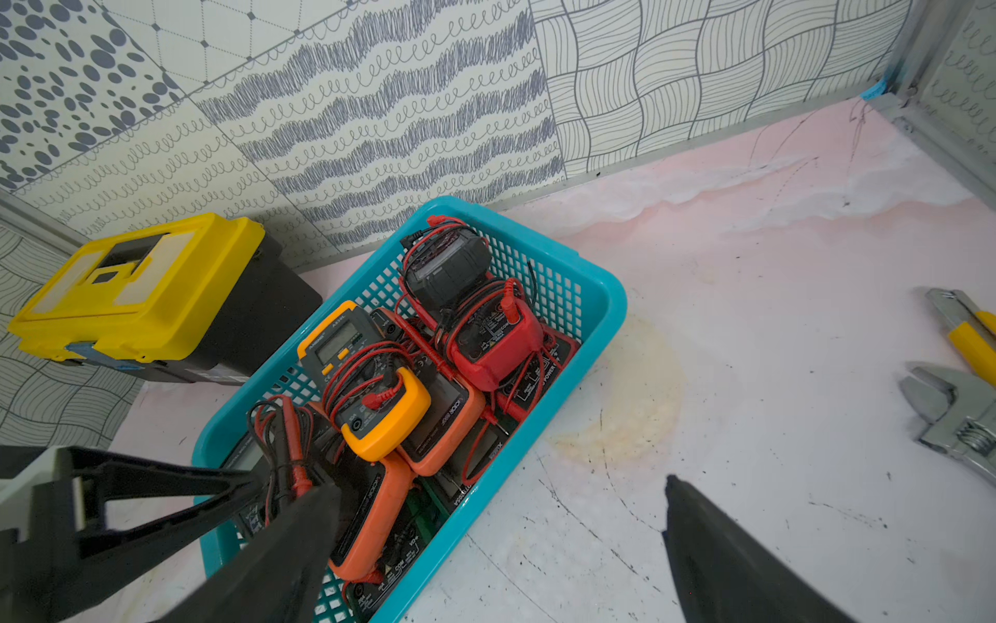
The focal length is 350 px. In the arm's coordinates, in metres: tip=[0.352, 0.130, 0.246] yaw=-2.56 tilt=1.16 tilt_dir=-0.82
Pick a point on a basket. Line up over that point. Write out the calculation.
Basket: at (579, 299)
Where the gripper would land: (597, 564)
Gap right in the picture: about 0.023 m (measured parallel to the ground, though from here the point appears left of the landing spot)
Gap up in the picture: about 0.169 m
Picture right, in the arm's axes = (cos(yaw), sin(yaw)) = (cos(-2.56), sin(-2.56)) = (-0.836, -0.549)
Picture up, in the arm's axes = (-sin(yaw), cos(yaw)) = (0.549, -0.836)
Move = gap right * picture right + gap up * picture up = 0.023 * (-0.836, -0.549) + 0.169 * (0.549, -0.836) = (0.074, -0.154) m
Target = tip + move = (0.352, 0.130) + (0.074, -0.154) = (0.426, -0.024) m
Distance to move = sqrt(0.074^2 + (-0.154)^2) = 0.171 m
Lined up to begin with (within 0.02 m)? 0.171 >= 0.02, so no
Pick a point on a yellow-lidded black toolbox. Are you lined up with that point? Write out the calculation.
Yellow-lidded black toolbox: at (178, 301)
Where the gripper would land: (597, 564)
Gap right in the picture: about -0.378 m
Gap up in the picture: about 0.204 m
Picture right, in the arm's axes = (cos(yaw), sin(yaw)) = (cos(-2.56), sin(-2.56)) = (-0.836, -0.549)
Picture up, in the arm's axes = (-sin(yaw), cos(yaw)) = (0.549, -0.836)
Move = gap right * picture right + gap up * picture up = -0.378 * (-0.836, -0.549) + 0.204 * (0.549, -0.836) = (0.428, 0.037) m
Target = tip + move = (0.352, 0.130) + (0.428, 0.037) = (0.780, 0.167) m
Distance to move = sqrt(0.428^2 + 0.037^2) = 0.430 m
Lined up (within 0.02 m)? 0.430 >= 0.02, so no
